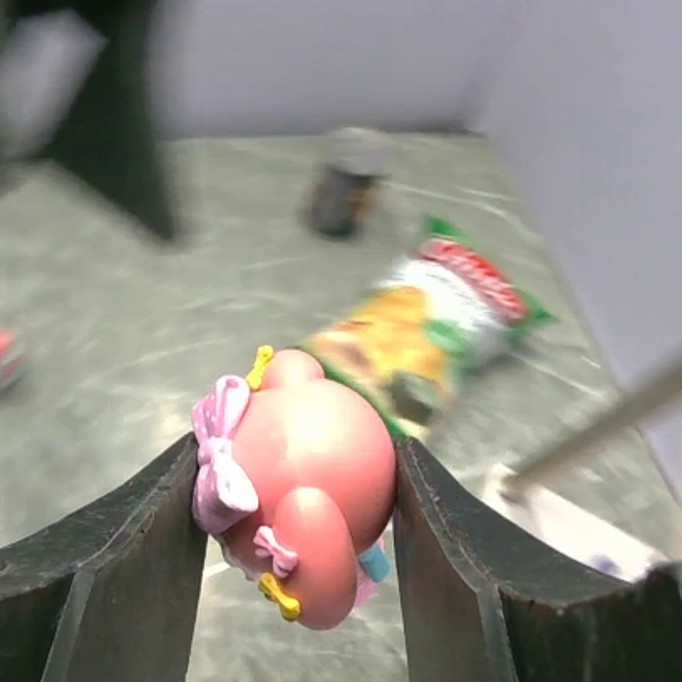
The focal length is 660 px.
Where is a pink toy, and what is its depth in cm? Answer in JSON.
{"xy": [295, 481], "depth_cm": 12.6}
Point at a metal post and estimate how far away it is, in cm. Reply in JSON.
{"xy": [674, 379], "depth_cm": 40.6}
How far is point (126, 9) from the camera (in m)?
0.245
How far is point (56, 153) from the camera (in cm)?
25.5
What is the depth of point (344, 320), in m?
0.649
